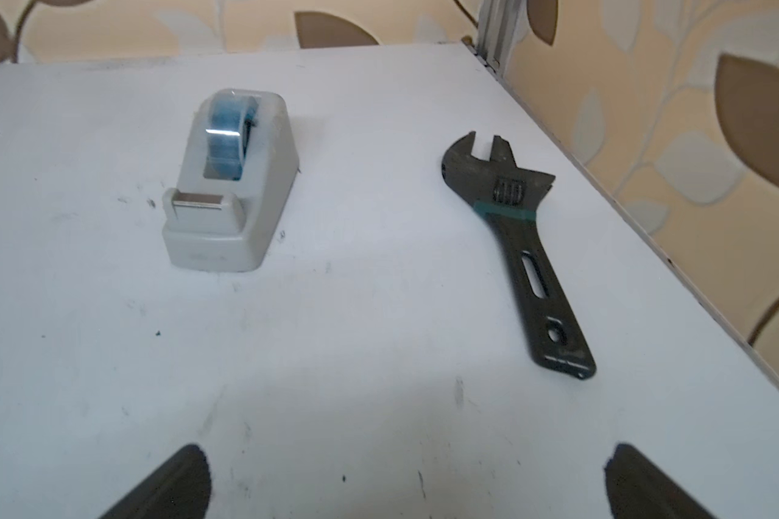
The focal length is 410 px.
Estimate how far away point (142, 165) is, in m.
0.32
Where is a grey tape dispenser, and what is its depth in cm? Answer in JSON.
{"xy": [230, 183], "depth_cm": 25.3}
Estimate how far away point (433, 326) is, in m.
0.24
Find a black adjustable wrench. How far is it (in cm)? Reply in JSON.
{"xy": [524, 239], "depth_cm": 28.6}
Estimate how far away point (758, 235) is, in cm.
26.3
